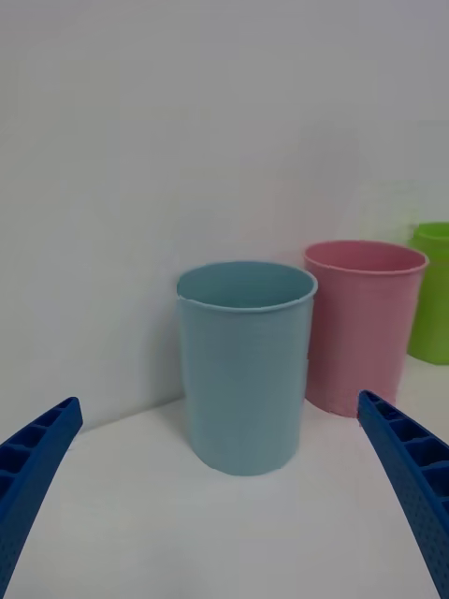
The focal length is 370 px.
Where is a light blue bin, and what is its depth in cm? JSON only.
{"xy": [243, 346], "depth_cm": 36.6}
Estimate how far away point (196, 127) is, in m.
0.450
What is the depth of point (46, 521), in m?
0.393
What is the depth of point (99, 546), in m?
0.367
